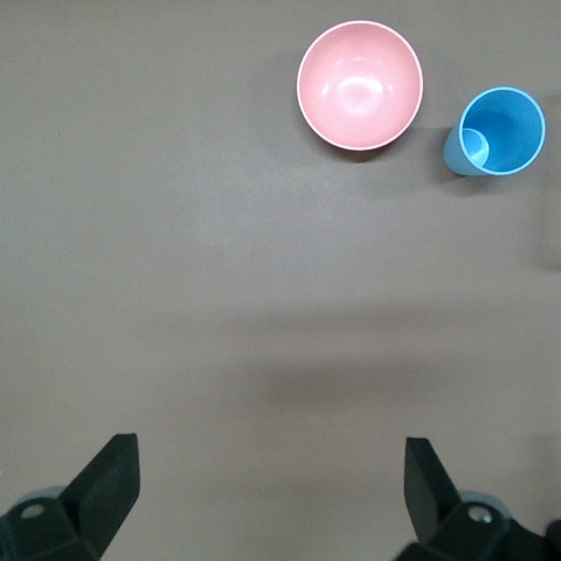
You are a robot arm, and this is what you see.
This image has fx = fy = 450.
the blue cup at 496,139 width: 8.8cm
